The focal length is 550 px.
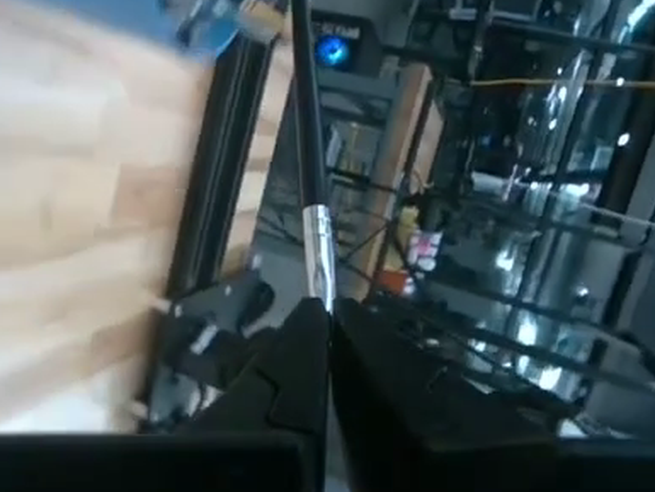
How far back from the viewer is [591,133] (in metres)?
4.082

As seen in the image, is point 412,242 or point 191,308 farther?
point 412,242

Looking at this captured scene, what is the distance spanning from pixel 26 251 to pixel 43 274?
26mm

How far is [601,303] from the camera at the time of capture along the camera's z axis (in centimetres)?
422.2

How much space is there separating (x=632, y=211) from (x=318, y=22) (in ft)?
9.777

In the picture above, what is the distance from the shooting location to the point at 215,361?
1.678 feet

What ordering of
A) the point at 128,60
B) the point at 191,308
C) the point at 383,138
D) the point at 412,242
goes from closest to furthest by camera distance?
the point at 128,60, the point at 191,308, the point at 383,138, the point at 412,242

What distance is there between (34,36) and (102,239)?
15.5 cm

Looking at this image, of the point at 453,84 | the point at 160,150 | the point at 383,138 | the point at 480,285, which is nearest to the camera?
the point at 160,150

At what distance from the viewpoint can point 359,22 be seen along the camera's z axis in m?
2.197

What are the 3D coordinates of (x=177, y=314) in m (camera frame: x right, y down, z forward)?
(-0.137, 0.062, 0.496)

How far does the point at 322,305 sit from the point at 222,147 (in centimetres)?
41.9

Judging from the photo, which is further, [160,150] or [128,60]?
[160,150]

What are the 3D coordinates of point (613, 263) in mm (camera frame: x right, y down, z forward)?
(2075, 121, 4166)

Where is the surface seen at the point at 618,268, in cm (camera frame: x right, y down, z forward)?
(210.7, 15.8, 415.9)

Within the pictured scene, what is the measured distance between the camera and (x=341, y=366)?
0.089m

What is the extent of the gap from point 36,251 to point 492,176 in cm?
419.5

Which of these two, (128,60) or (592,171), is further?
(592,171)

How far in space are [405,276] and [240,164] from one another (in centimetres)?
145.7

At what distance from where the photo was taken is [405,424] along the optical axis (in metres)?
0.064

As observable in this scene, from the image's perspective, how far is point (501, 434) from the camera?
6.0 cm

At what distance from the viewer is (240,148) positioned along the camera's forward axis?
53.4 cm

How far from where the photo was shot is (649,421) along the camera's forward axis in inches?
165.87
